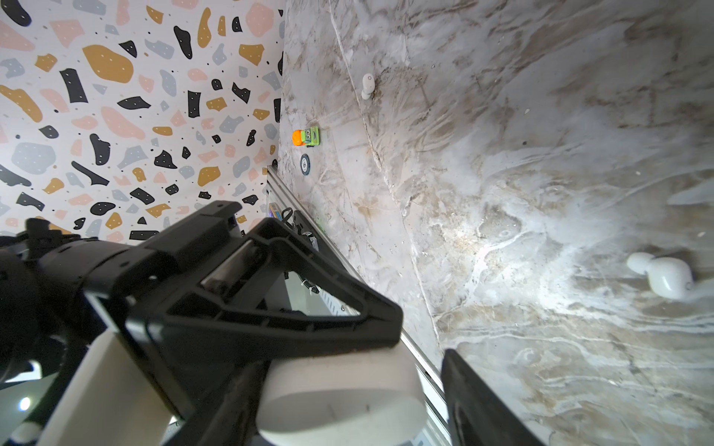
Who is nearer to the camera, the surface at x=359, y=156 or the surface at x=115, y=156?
surface at x=359, y=156
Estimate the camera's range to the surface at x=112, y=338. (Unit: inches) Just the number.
3.6
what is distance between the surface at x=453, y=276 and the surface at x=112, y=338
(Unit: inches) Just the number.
10.2
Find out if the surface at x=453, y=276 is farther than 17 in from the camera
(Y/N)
N.
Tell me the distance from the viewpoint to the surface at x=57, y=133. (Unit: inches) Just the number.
18.4
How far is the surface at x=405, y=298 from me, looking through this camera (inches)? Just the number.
12.8
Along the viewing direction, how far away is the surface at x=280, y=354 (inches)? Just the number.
3.3
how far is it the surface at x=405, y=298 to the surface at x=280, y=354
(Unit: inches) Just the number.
10.4
